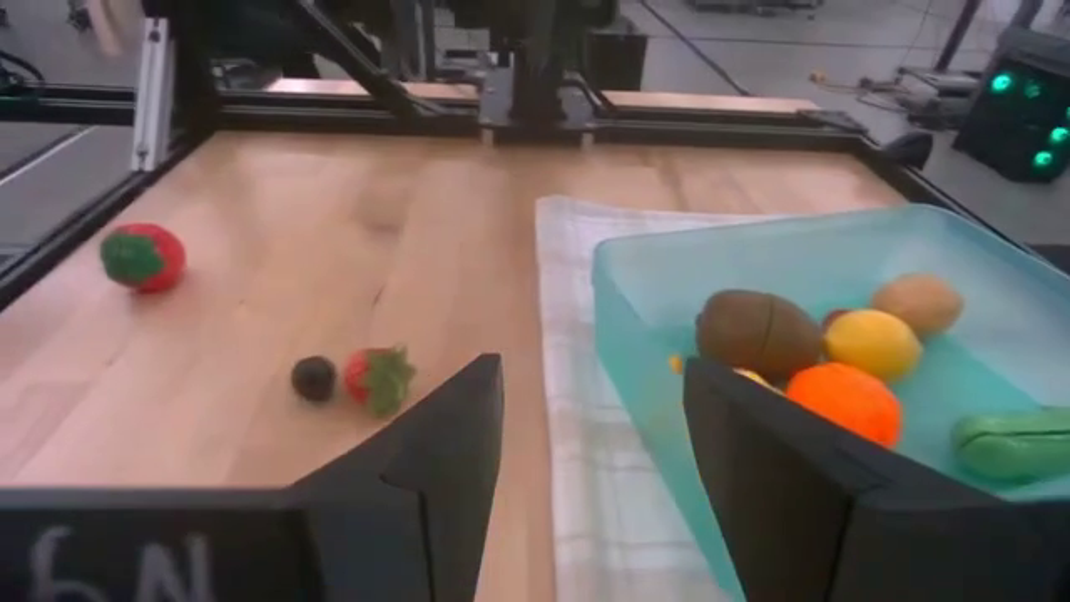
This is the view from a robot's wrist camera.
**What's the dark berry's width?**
About 23 mm.

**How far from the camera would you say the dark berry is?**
About 286 mm.

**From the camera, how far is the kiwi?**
About 285 mm.

